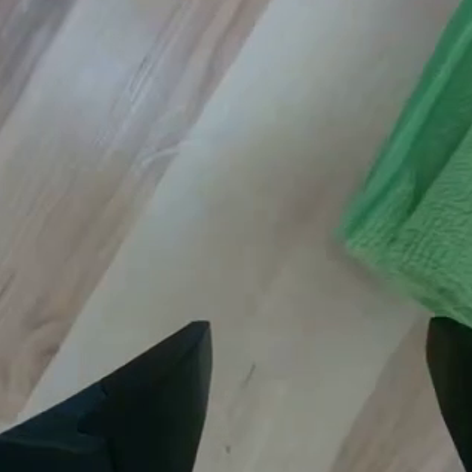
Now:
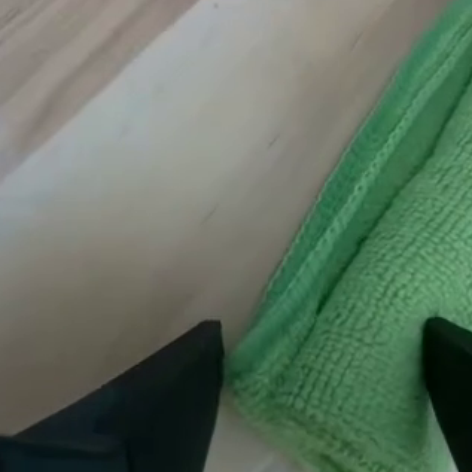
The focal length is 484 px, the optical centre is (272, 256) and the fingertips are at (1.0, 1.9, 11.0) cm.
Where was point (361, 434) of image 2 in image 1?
[453, 283]
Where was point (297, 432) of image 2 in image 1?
[402, 279]
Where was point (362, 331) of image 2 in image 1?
[463, 201]
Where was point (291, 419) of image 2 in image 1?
[397, 269]
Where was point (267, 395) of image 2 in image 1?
[377, 251]
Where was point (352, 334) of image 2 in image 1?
[454, 204]
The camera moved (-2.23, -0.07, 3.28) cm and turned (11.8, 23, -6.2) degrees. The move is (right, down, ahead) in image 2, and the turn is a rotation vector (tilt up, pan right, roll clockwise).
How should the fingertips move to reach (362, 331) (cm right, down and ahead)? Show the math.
Same point in image 1: (463, 201)
Lens distortion: small
With the camera's turn undone = (463, 201) rotated by (-11.8, -23, 6.2) degrees = (259, 312)
Disparity in x = 259 − 362 = -103 px
Pixels from centre = 259 − 272 = -13 px
Depth = (focal length × move right − pixels from centre × move ahead) ÷ disparity = (484 × (-2.23) − (-13) × 3.28) ÷ (-103) = (-1079.32 − (-42.64)) ÷ (-103) = -1036.68 ÷ (-103) = 10.1 cm
Right of the camera = (x − centre x) × depth ÷ focal length = (362 − 272) × 10.1 ÷ 484 = 1.9 cm
Down from the camera = (y − centre y) × depth ÷ focal length = (331 − 256) × 10.1 ÷ 484 = 1.6 cm
Offset = (right, down, depth) − fingertips = (1.9, 1.6, 10.1) − (1.0, 1.9, 11.0) = (0.9, -0.3, -0.9) cm
Between the fingers? yes
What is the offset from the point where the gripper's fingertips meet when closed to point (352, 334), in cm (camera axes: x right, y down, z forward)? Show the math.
Same point in image 1: (454, 204)
Lens distortion: small
With the camera's turn undone = (454, 204) rotated by (-11.8, -23, 6.2) degrees = (251, 314)
Disparity in x = 251 − 352 = -101 px
Pixels from centre = 251 − 272 = -21 px
Depth = (focal length × move right − pixels from centre × move ahead) ÷ disparity = (484 × (-2.23) − (-21) × 3.28) ÷ (-101) = (-1079.32 − (-68.88)) ÷ (-101) = -1010.44 ÷ (-101) = 10.0 cm
Right of the camera = (x − centre x) × depth ÷ focal length = (352 − 272) × 10.0 ÷ 484 = 1.7 cm
Down from the camera = (y − centre y) × depth ÷ focal length = (334 − 256) × 10.0 ÷ 484 = 1.6 cm
Offset = (right, down, depth) − fingertips = (1.7, 1.6, 10.0) − (1.0, 1.9, 11.0) = (0.7, -0.3, -1.0) cm
Between the fingers? yes
